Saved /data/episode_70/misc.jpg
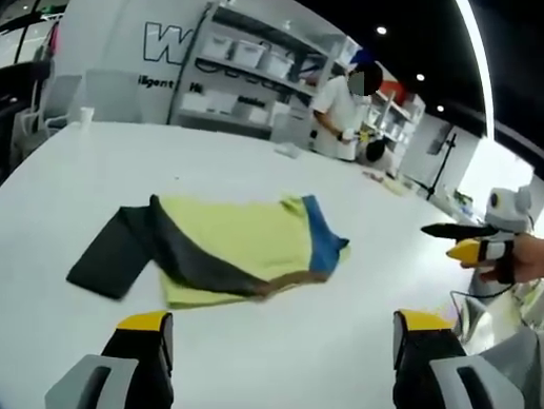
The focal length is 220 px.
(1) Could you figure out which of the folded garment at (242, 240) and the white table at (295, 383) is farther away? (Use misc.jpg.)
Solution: the folded garment
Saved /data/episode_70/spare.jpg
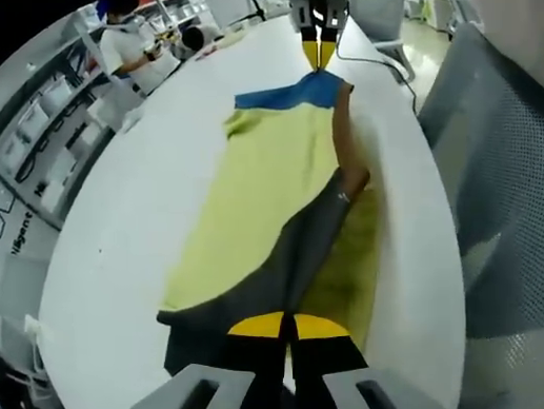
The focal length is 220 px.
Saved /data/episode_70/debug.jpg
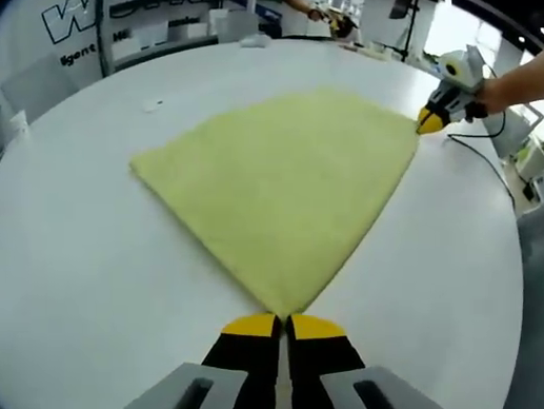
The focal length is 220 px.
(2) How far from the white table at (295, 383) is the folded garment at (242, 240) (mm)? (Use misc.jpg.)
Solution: roughly 237 mm
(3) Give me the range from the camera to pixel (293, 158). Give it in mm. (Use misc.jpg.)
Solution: roughly 1061 mm
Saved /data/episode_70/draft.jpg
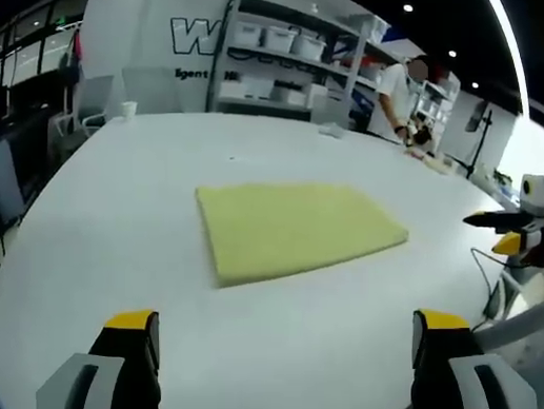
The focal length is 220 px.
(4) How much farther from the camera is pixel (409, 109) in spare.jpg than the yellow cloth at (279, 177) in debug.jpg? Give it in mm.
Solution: 77 mm
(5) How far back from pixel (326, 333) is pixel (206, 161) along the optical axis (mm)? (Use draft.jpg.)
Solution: roughly 313 mm
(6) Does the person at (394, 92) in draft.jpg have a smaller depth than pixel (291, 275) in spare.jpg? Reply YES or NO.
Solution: NO
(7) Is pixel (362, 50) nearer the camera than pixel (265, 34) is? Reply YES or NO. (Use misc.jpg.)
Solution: NO
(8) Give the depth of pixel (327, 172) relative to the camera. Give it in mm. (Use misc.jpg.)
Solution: roughly 1056 mm
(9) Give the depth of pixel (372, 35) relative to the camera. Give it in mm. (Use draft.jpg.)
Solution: roughly 2032 mm
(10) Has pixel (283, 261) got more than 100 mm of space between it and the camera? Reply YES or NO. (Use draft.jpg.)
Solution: YES
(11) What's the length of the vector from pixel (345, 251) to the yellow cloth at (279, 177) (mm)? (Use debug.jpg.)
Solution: roughly 85 mm
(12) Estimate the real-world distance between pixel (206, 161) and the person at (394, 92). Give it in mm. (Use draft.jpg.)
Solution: roughly 1563 mm
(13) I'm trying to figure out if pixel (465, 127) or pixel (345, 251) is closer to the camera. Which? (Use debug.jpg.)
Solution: pixel (345, 251)
